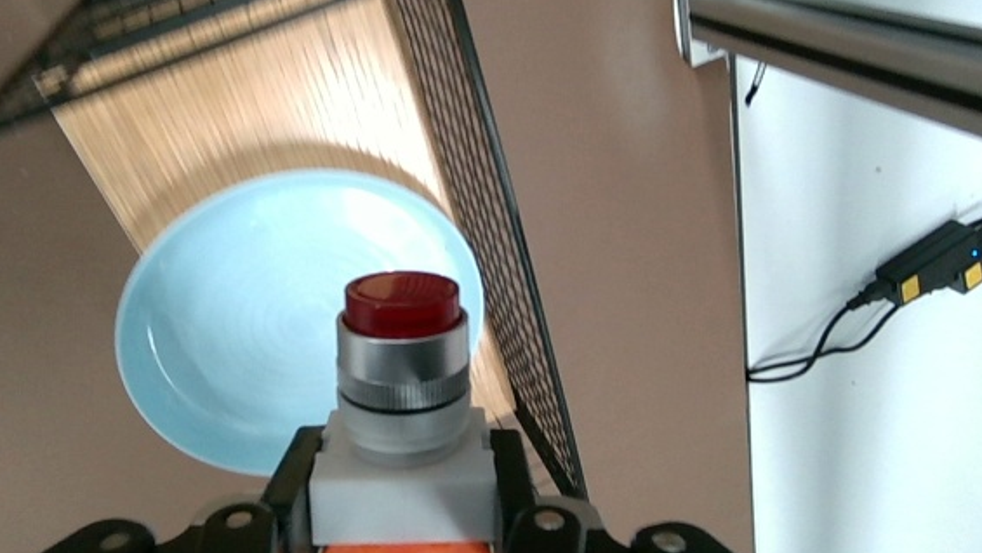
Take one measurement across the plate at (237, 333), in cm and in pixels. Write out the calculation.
Physical span: about 17.8 cm
Edges: (132, 402), (438, 212)
Span in the image = sqrt((438 - 132)^2 + (402 - 212)^2) = 360 px
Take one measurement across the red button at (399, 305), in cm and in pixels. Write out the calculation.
Physical span: about 2.2 cm
Edges: (346, 305), (459, 305)
Span in the image = 459 - 346 = 113 px
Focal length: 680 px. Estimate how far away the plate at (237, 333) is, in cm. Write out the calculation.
Distance from the camera = focal length * physical span / span in the image = 680 * 17.8 / 360 = 33.6 cm
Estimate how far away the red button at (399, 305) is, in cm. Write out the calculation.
Distance from the camera = focal length * physical span / span in the image = 680 * 2.2 / 113 = 13.2 cm
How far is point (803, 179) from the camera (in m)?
0.651
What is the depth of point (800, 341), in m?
0.765
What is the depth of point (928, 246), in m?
0.740
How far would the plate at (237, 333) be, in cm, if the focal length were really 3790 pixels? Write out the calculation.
Distance from the camera = focal length * physical span / span in the image = 3790 * 17.8 / 360 = 187.4 cm
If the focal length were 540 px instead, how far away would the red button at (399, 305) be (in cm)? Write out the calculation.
Distance from the camera = focal length * physical span / span in the image = 540 * 2.2 / 113 = 10.5 cm
